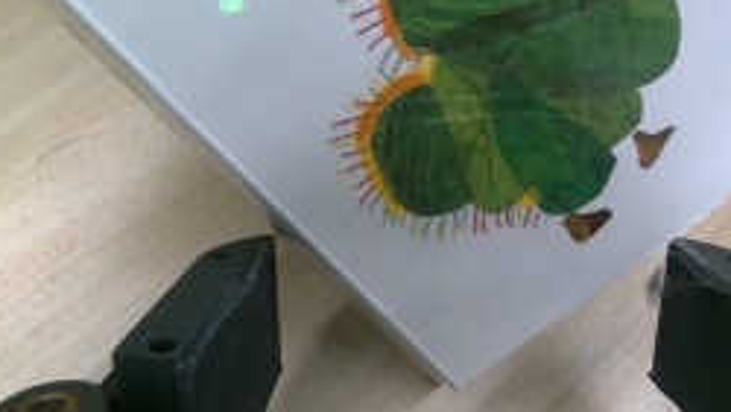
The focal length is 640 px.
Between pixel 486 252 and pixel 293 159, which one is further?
pixel 486 252

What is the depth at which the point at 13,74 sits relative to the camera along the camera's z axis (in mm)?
136

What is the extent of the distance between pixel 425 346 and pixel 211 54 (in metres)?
0.052

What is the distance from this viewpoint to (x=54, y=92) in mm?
135

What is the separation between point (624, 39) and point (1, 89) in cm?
11.9

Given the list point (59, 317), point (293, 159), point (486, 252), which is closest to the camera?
point (293, 159)

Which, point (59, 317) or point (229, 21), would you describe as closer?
point (229, 21)

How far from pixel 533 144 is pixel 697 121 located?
1.03 inches

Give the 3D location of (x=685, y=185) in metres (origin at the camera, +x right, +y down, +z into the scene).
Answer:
(0.049, -0.003, 0.094)

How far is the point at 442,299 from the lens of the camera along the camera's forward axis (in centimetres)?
9.4

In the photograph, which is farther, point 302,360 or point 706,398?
point 302,360

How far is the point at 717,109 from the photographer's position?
0.091 m

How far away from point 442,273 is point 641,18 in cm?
4.4

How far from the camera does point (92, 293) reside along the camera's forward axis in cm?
11.6

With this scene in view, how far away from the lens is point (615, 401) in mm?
111

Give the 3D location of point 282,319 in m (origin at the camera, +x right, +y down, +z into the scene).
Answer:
(-0.015, 0.021, 0.116)

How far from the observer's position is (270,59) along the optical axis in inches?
2.95

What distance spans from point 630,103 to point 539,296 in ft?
0.105

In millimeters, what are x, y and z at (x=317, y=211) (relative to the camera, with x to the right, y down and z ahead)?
(-6, 1, 75)

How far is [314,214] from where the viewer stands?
0.248ft

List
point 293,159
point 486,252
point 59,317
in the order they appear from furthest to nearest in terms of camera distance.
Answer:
point 59,317 → point 486,252 → point 293,159

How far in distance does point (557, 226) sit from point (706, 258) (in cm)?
2.1

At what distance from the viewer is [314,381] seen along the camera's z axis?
111 mm
